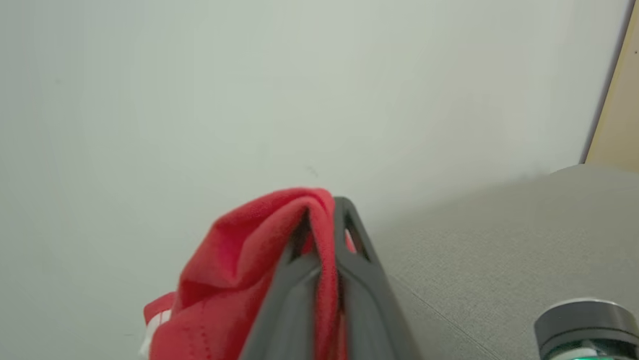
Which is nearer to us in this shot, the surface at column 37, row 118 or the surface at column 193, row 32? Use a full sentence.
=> Depth-wise, of the surface at column 37, row 118 and the surface at column 193, row 32, the nearer is the surface at column 37, row 118.
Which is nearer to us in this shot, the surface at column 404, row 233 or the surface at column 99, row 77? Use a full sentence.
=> Depth-wise, of the surface at column 404, row 233 and the surface at column 99, row 77, the nearer is the surface at column 99, row 77.
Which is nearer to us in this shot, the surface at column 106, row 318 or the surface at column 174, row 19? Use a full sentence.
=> Depth-wise, of the surface at column 106, row 318 and the surface at column 174, row 19, the nearer is the surface at column 174, row 19.
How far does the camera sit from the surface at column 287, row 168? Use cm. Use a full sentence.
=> From the viewpoint of this photo, the surface at column 287, row 168 is 67.2 centimetres away.
